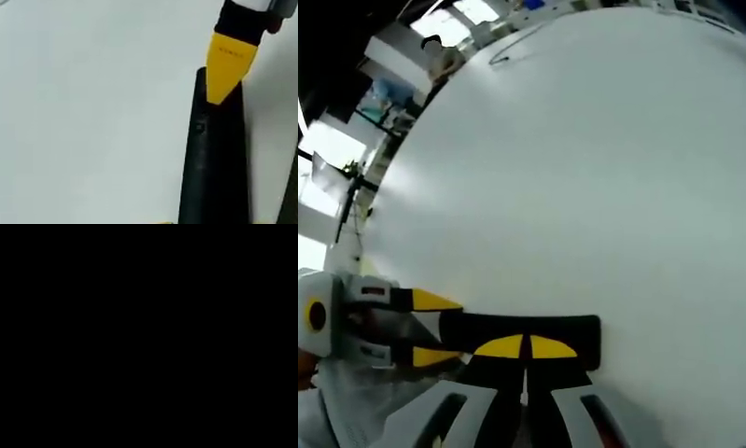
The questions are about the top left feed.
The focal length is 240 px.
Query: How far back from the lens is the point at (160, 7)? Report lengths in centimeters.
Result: Roughly 33.8 cm from the viewpoint.
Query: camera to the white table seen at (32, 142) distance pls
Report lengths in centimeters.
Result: Approximately 20.6 cm.
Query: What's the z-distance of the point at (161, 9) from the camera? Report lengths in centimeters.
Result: Roughly 33.3 cm.
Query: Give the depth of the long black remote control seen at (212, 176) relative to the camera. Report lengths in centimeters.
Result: The long black remote control seen at (212, 176) sits about 13.0 cm away.
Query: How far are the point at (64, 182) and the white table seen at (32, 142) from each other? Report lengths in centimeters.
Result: Approximately 6.1 cm.
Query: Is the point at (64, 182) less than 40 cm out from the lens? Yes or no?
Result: yes
